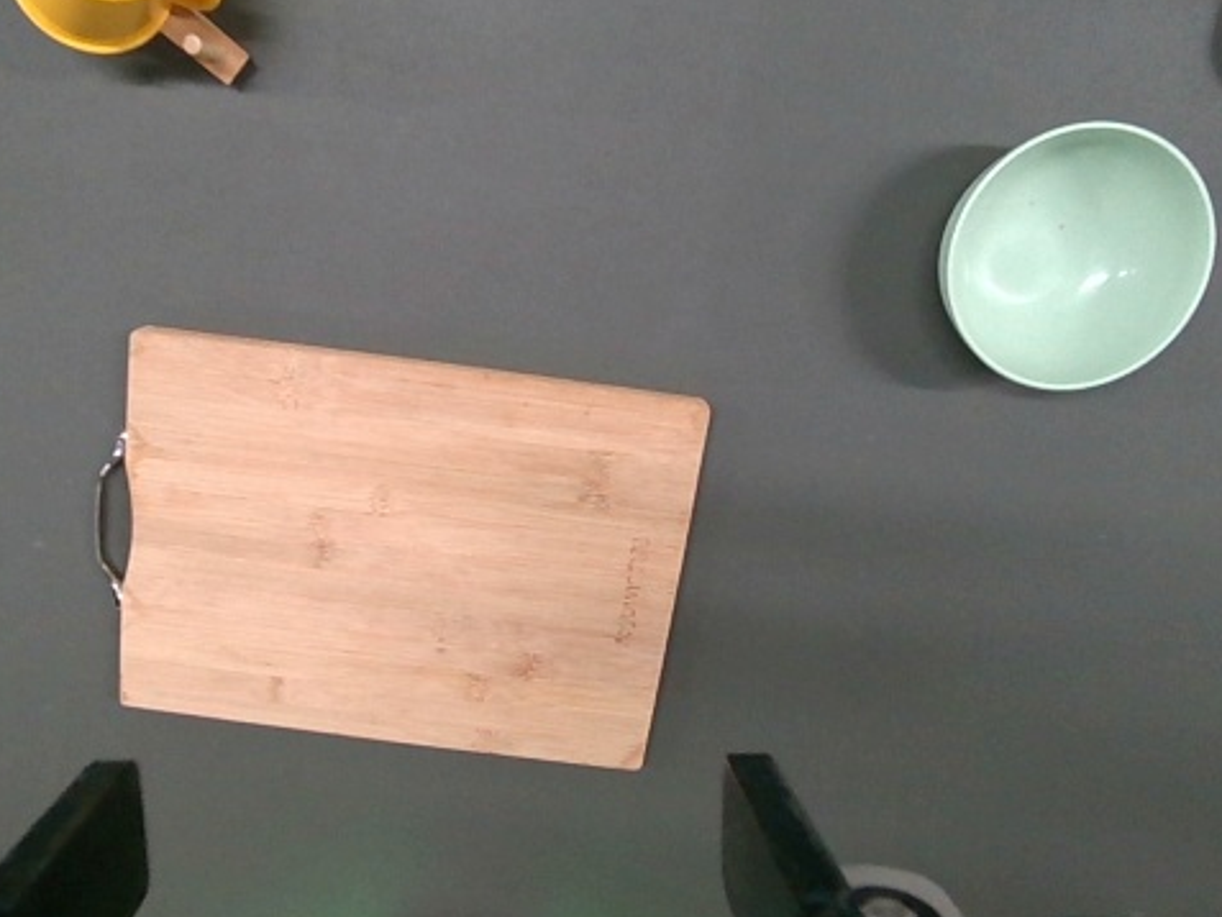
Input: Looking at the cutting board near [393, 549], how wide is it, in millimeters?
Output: 323mm
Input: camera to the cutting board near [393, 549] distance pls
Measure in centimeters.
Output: 59cm
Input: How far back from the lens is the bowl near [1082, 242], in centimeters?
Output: 54cm
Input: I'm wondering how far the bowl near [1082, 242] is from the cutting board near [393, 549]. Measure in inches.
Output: 17in
